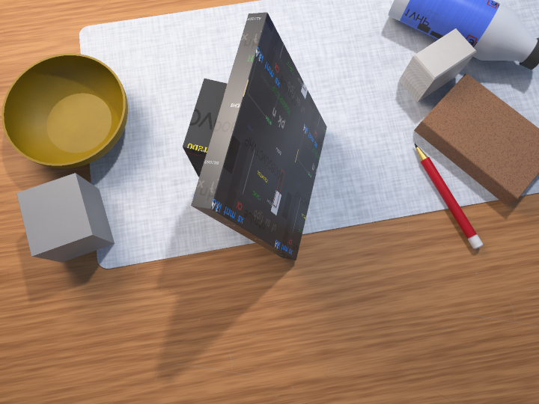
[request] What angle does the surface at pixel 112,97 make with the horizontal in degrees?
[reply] about 37°
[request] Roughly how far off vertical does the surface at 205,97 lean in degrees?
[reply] about 90°
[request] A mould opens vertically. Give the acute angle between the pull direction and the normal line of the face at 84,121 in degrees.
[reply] about 0°
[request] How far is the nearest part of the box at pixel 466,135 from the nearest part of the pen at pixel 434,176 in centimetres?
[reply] about 1.3 cm
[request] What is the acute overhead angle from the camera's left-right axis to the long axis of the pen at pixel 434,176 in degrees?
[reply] about 64°
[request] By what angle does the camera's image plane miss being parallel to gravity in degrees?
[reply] about 76°
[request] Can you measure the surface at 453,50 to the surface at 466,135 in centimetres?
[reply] about 8.7 cm
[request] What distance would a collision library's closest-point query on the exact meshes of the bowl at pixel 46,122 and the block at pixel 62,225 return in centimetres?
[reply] about 1.8 cm
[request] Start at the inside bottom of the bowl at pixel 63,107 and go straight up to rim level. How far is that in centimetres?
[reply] about 3.5 cm
